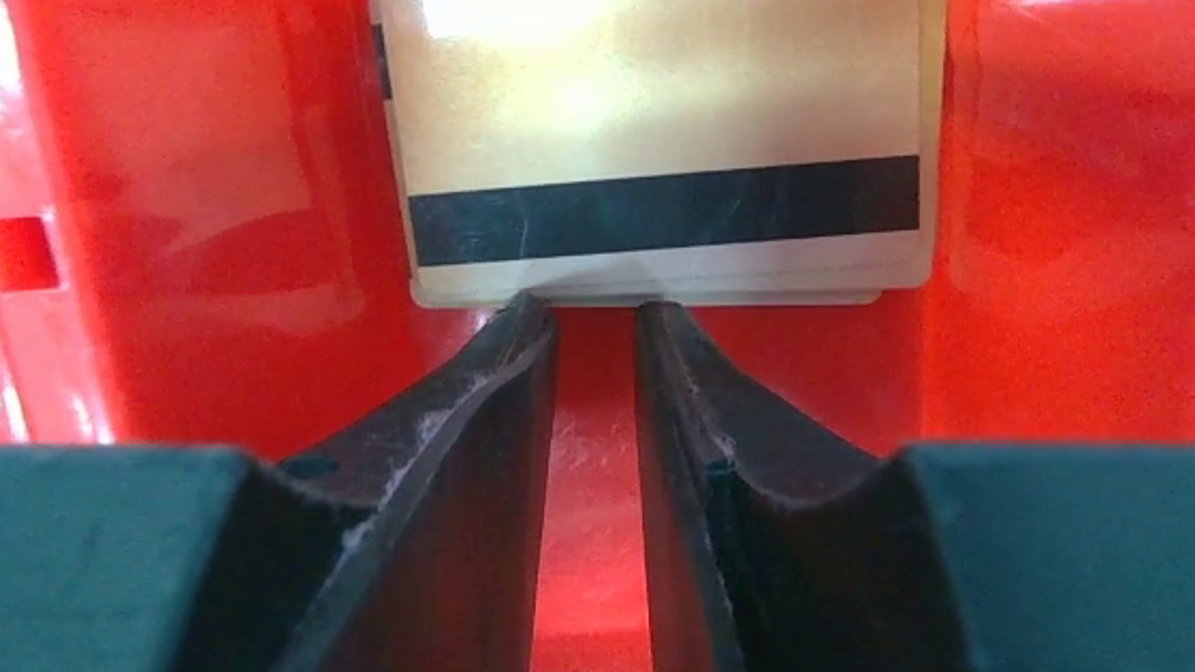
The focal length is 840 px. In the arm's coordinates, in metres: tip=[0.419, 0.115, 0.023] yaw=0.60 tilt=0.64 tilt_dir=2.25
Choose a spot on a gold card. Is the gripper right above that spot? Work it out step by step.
Gold card: pixel (656, 116)
Where the gripper would land: (592, 320)
Error right in the image ≈ 0.010 m
Error up in the image ≈ 0.036 m
Image right, in the arm's axes = (cos(yaw), sin(yaw)) = (cos(0.60), sin(0.60)) = (0.825, 0.565)
Image up, in the arm's axes = (-sin(yaw), cos(yaw)) = (-0.565, 0.825)
Move = error right × image right + error up × image up = 0.010 × (0.825, 0.565) + 0.036 × (-0.565, 0.825) = (-0.012, 0.035) m
New position = tip + move = (0.419, 0.115) + (-0.012, 0.035) = (0.407, 0.150) m
Distance to move = √((-0.012)² + 0.035²) = 0.037 m
Lined up (within 0.02 m)? 0.037 ≥ 0.02, so no
